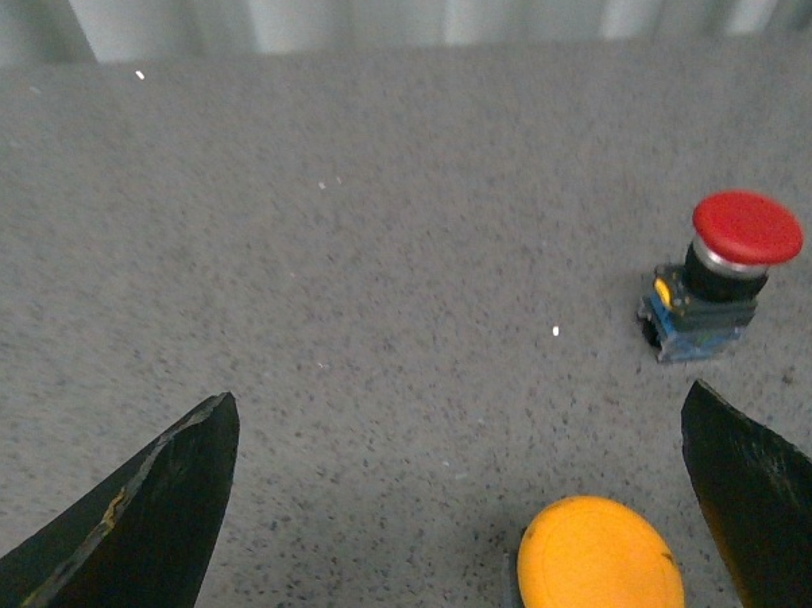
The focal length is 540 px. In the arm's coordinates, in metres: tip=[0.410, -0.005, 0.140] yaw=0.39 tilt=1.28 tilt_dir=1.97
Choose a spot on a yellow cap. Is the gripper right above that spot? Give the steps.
Yellow cap: at (588, 553)
Where the gripper would land: (434, 588)
Offset right in the image ≈ 0.035 m
Offset up in the image ≈ -0.011 m (as if seen from straight overhead; perspective puts the point's pixel above the landing spot)
Image right, in the arm's axes = (cos(yaw), sin(yaw)) = (cos(0.39), sin(0.39)) = (0.925, 0.380)
Image up, in the arm's axes = (-sin(yaw), cos(yaw)) = (-0.380, 0.925)
Move = offset right × image right + offset up × image up = 0.035 × (0.925, 0.380) + (-0.011) × (-0.380, 0.925) = (0.037, 0.003) m
Goal = tip + move = (0.410, -0.005) + (0.037, 0.003) = (0.447, -0.002) m
Distance to move = √(0.037² + 0.003²) = 0.037 m
Lined up (within 0.02 m)? 0.037 ≥ 0.02, so no
